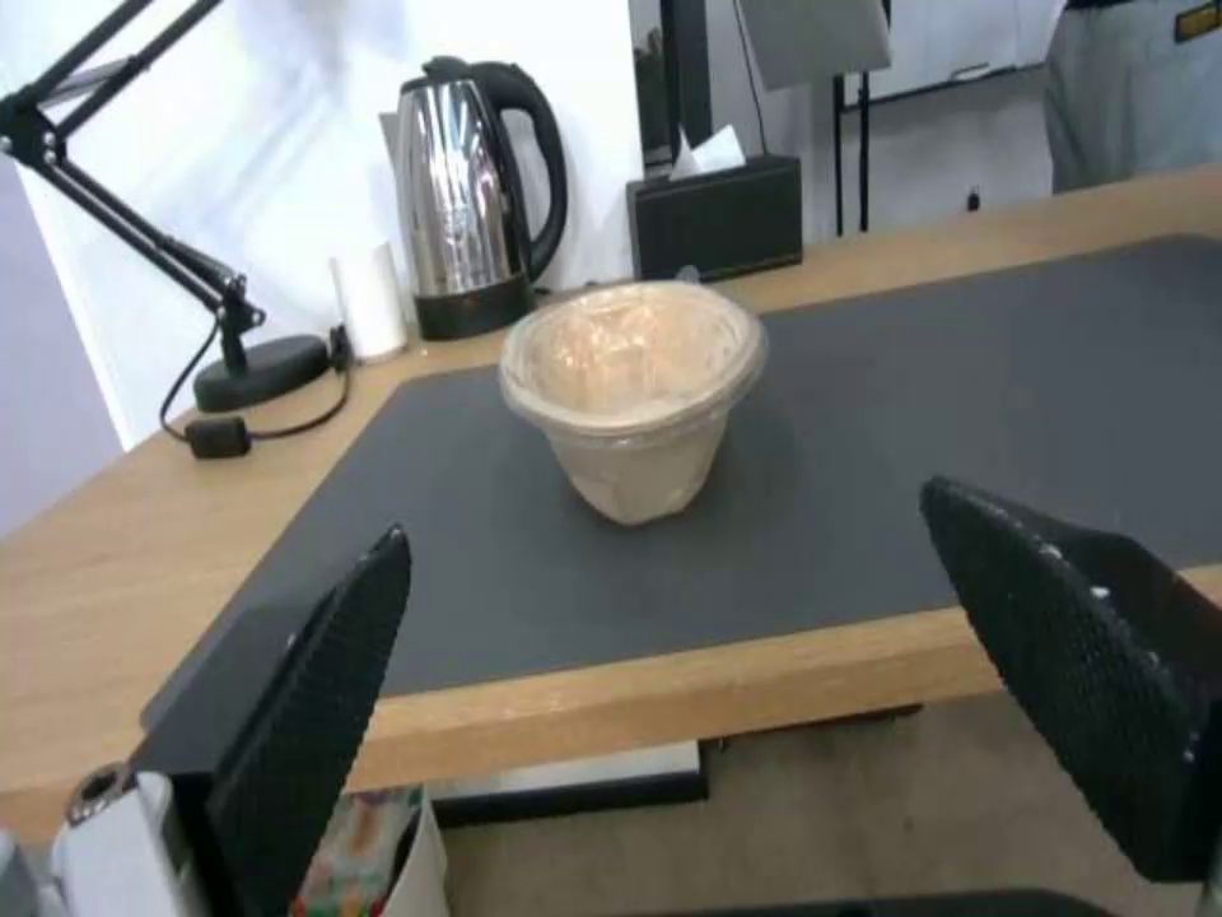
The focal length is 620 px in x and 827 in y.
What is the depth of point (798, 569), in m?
0.27
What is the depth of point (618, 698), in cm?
22.0
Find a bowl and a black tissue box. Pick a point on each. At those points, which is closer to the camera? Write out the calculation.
Bowl: at (630, 373), depth ~ 41.1 cm
Black tissue box: at (727, 224), depth ~ 70.6 cm
Compare the depths: 41.1 < 70.6
Answer: bowl
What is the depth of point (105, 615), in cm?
33.3
